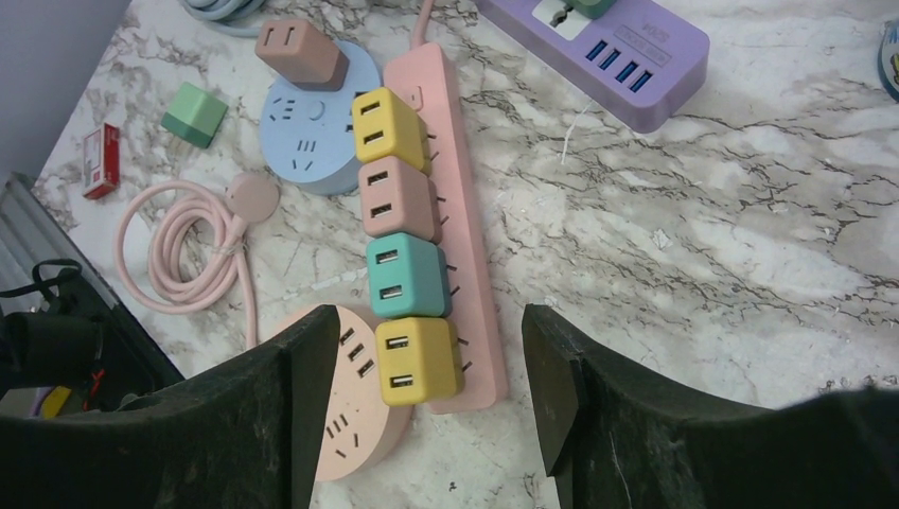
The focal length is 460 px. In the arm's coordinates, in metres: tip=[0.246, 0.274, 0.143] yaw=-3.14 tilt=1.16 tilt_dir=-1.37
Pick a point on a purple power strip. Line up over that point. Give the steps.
Purple power strip: pixel (632, 53)
Where the gripper would land: (531, 337)
Gap right in the picture ≈ 0.070 m
Gap up in the picture ≈ 0.143 m
Picture right, in the arm's axes = (cos(yaw), sin(yaw)) = (cos(-3.14), sin(-3.14)) = (-1.000, -0.002)
Picture up, in the arm's axes = (-sin(yaw), cos(yaw)) = (0.002, -1.000)
Move = gap right * picture right + gap up * picture up = 0.070 * (-1.000, -0.002) + 0.143 * (0.002, -1.000) = (-0.070, -0.143) m
Target = tip + move = (0.246, 0.274) + (-0.070, -0.143) = (0.176, 0.131) m
Distance to move = sqrt((-0.070)^2 + (-0.143)^2) = 0.159 m
Already lined up (within 0.02 m)? 0.159 >= 0.02, so no
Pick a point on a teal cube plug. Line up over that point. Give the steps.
Teal cube plug: pixel (192, 119)
Where the gripper would land: (531, 337)
Gap right in the picture ≈ -0.277 m
Gap up in the picture ≈ 0.190 m
Picture right, in the arm's axes = (cos(yaw), sin(yaw)) = (cos(-3.14), sin(-3.14)) = (-1.000, -0.002)
Picture up, in the arm's axes = (-sin(yaw), cos(yaw)) = (0.002, -1.000)
Move = gap right * picture right + gap up * picture up = -0.277 * (-1.000, -0.002) + 0.190 * (0.002, -1.000) = (0.277, -0.189) m
Target = tip + move = (0.246, 0.274) + (0.277, -0.189) = (0.523, 0.085) m
Distance to move = sqrt(0.277^2 + (-0.189)^2) = 0.335 m
Already lined up (within 0.02 m)? 0.335 >= 0.02, so no
